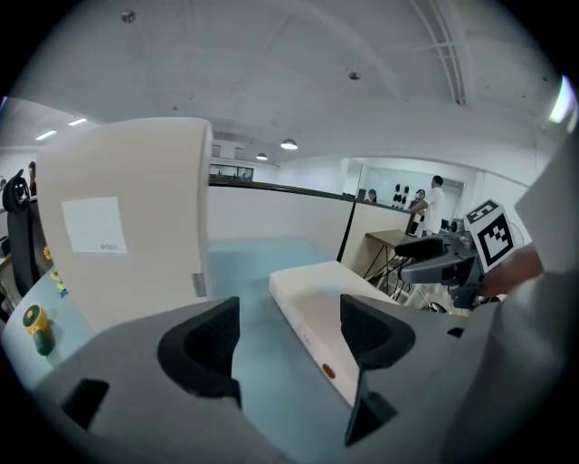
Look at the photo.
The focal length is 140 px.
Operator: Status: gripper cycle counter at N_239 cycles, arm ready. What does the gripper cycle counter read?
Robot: The gripper cycle counter reads N_239 cycles.
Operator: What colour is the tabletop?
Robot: Pale blue
Operator: Please tell me the depth of the surface at (286, 299) as seen from the camera. Report lengths in millimetres. No need to be exact.
Robot: Its depth is about 268 millimetres.
Operator: Along the viewing direction, how far away is the surface at (370, 249) in millimetres? No need to be exact.
Robot: It's roughly 1359 millimetres from the lens.
Operator: Need depth of the surface at (283, 205) from the camera. Report lengths in millimetres. No need to be exact.
Robot: The surface at (283, 205) sits about 688 millimetres away.
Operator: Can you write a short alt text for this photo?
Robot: A wide-angle view from a gripper working at a table in a large room, with people in the background.
Operator: what is distance of the flat box @ (321, 304) to the camera
Report lengths in millimetres. No need to be exact.
Robot: 258 millimetres, roughly.
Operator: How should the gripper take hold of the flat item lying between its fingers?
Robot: Grip it gently by its long sides
